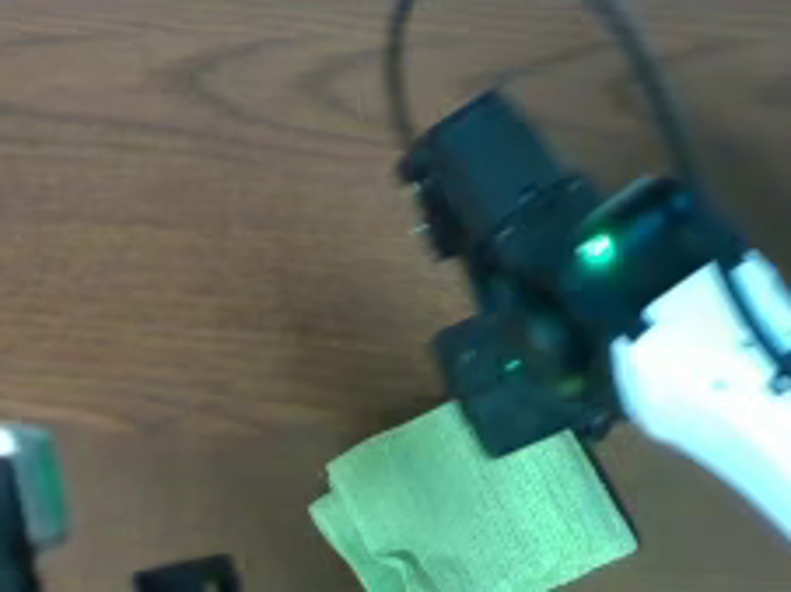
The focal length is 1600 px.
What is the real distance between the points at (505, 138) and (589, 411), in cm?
16.3
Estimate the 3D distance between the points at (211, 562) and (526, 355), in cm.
14.0
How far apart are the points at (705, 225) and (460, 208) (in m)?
0.121
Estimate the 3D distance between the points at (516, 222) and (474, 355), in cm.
12.7
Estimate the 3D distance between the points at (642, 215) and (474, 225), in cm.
9.4
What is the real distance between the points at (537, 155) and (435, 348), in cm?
13.8
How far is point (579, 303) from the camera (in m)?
0.570
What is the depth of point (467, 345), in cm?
75.1
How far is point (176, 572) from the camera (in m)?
0.539
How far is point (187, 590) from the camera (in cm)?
54.1
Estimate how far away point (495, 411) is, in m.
0.751
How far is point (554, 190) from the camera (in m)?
0.637
